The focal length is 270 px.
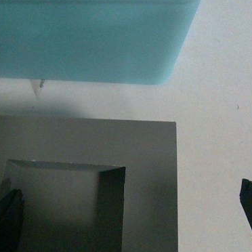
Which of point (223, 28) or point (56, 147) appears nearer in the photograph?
point (56, 147)

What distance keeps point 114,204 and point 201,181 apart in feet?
0.327

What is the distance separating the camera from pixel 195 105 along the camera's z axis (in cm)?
20.9

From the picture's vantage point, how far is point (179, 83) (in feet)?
0.709

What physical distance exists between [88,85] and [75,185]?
121 mm

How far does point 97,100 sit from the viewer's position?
21.1 centimetres

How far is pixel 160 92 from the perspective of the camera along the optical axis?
8.39 inches

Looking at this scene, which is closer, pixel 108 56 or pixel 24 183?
pixel 24 183

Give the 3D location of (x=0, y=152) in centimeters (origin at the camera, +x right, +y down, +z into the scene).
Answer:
(-5.3, 1.1, 10.9)

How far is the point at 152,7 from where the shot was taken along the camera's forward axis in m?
0.130

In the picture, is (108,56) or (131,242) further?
(108,56)

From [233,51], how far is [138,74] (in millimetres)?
86

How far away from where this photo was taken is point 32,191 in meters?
0.108

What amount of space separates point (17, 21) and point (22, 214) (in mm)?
104

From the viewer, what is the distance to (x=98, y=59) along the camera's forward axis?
179 millimetres

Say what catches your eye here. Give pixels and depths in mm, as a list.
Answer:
- matte gray cube (147, 154): 107 mm

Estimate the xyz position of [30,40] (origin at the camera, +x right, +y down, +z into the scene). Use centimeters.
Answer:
(-5.8, -5.2, 16.0)

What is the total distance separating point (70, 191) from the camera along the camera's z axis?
108 mm
